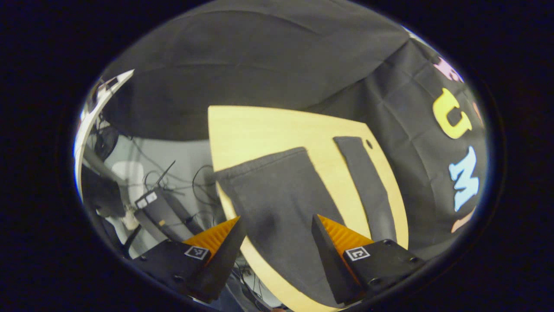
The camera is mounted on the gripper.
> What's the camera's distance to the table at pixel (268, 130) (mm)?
About 354 millimeters from the camera.
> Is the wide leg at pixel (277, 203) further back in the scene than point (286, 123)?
no
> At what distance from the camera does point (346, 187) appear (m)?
Somewhere near 0.370 meters.
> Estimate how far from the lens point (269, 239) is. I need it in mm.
That's 213 millimeters.
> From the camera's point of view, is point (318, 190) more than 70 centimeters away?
no
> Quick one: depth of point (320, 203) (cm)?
30.1 centimeters, roughly.
